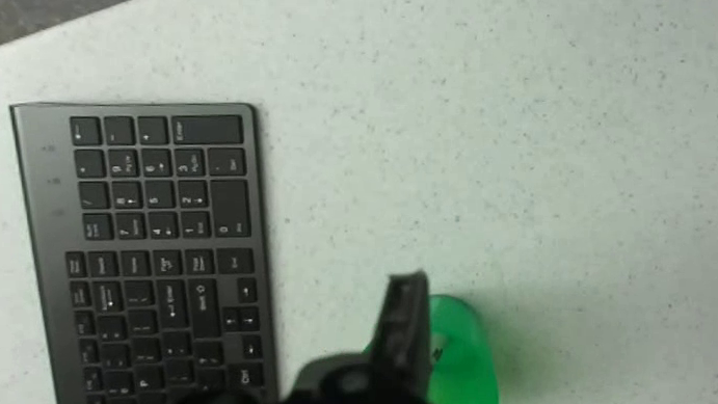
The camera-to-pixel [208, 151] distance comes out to 45.9 cm.
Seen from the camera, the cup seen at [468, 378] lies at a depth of 39.0 cm.
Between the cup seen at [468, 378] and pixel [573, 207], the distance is 11.7 cm.
